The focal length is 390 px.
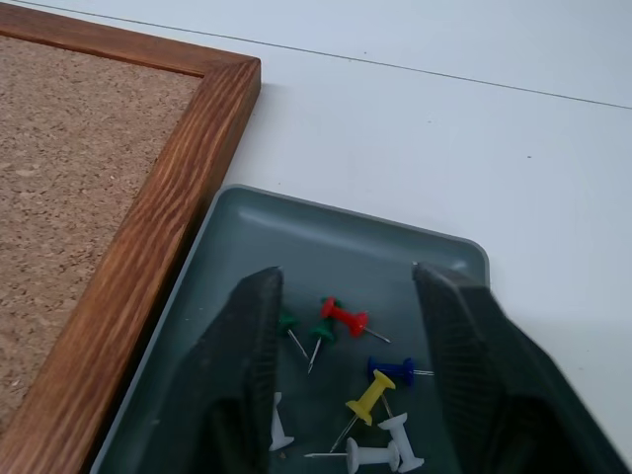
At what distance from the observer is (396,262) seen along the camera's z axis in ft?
0.461

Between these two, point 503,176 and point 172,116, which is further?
point 503,176

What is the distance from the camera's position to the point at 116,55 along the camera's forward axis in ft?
0.532

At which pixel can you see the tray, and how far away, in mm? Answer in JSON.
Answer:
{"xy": [297, 222], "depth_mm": 140}

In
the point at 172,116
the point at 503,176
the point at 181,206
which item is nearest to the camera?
the point at 181,206

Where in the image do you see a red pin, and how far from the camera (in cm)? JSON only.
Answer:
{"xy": [346, 318], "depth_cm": 12.5}

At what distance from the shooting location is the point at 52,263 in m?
0.112

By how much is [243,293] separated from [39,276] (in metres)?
0.070

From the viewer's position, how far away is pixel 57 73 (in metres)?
0.154

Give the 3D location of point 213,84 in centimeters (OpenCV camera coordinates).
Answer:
(-4.0, -6.3, 16.1)

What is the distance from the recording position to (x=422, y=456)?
0.108 metres

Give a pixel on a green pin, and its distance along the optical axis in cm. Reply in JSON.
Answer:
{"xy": [318, 335], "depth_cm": 12.3}

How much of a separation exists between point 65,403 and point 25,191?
70 mm

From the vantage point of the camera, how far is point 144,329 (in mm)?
105

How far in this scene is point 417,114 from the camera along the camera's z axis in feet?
0.623

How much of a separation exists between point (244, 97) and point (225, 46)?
0.058 metres

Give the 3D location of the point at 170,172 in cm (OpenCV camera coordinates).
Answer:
(-4.8, -2.2, 13.3)

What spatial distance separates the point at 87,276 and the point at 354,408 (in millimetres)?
85

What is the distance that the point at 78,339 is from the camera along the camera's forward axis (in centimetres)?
10.1

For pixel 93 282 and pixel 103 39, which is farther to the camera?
pixel 103 39
